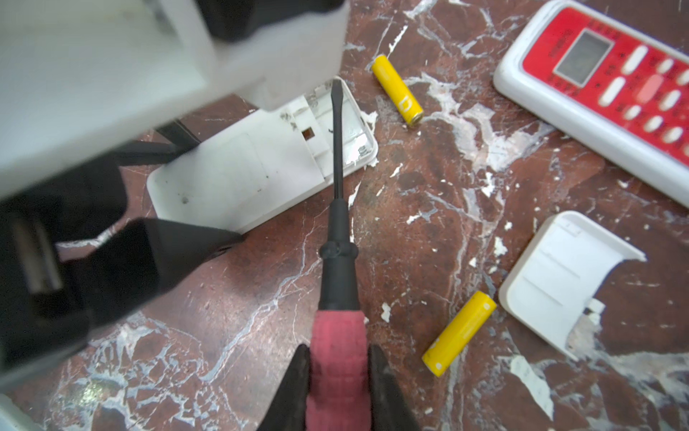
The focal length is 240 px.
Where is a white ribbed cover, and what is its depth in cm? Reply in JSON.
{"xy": [559, 276], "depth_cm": 12.0}
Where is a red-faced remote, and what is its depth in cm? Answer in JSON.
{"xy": [611, 85], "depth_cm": 11.7}
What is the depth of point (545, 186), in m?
0.130
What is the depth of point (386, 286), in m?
0.133
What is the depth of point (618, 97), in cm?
11.6
